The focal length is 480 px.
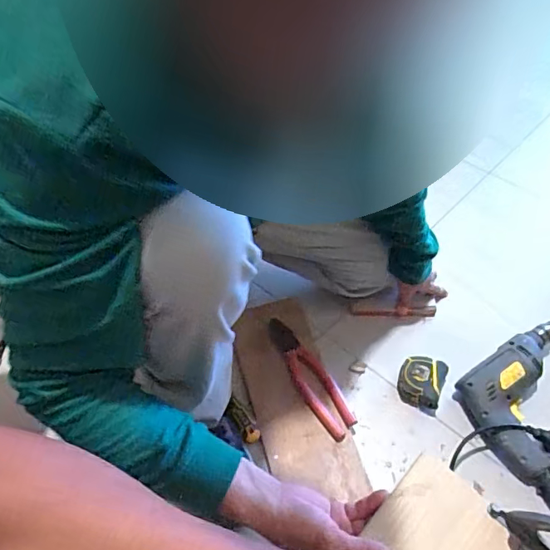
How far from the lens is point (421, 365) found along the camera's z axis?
0.756 metres

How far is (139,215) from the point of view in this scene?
1.137 feet

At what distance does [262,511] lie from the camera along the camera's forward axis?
415 mm

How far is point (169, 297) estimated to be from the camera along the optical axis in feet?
1.261

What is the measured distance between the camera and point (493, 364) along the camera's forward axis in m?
0.732

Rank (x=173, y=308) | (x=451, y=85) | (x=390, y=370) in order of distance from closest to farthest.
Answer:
(x=173, y=308)
(x=451, y=85)
(x=390, y=370)

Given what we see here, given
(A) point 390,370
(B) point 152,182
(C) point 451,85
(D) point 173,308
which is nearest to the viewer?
(B) point 152,182

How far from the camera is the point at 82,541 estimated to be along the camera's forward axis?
0.894ft

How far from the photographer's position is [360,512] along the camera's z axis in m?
0.460

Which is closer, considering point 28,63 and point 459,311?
point 28,63

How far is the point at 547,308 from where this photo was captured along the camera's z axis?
829 millimetres

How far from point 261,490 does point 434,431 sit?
38.9cm

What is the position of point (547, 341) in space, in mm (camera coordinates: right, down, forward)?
(450, 111, 777)

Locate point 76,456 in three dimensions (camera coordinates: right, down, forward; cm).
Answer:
(-12.6, 11.5, 30.5)

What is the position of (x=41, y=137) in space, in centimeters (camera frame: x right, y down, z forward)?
(-14.6, -8.6, 30.7)

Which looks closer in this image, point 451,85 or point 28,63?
point 28,63

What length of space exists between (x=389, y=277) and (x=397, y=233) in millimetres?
94

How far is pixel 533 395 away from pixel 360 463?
30.2cm

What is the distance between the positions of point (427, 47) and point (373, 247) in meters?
0.371

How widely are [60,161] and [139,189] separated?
5.2 cm

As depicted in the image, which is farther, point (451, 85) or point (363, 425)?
point (363, 425)

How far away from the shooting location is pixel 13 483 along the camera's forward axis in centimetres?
27.6

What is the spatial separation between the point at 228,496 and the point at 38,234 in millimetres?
262
